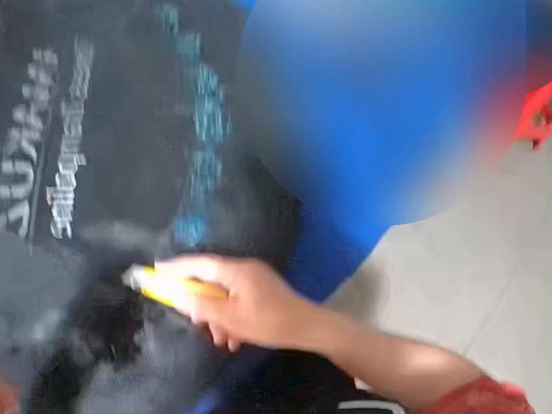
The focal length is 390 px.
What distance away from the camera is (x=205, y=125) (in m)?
0.48

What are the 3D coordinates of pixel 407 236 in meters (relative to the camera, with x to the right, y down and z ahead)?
(0.459, 0.101, 1.295)

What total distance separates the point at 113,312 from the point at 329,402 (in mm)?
265

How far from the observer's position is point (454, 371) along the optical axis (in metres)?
0.36

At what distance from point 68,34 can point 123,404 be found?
1.727 ft

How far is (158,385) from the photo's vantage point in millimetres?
355

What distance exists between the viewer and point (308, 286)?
45.8 cm

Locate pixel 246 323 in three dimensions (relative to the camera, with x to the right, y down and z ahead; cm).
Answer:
(-2.6, 11.0, 35.3)

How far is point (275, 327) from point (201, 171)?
0.21 meters

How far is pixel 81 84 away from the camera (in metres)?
0.47

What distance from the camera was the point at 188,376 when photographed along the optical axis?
0.37 meters

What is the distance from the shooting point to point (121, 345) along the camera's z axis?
359 millimetres

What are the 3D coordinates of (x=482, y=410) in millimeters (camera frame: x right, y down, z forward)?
(199, 187, 289)

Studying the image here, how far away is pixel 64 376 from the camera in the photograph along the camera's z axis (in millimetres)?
329

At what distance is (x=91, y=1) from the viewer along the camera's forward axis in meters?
0.52
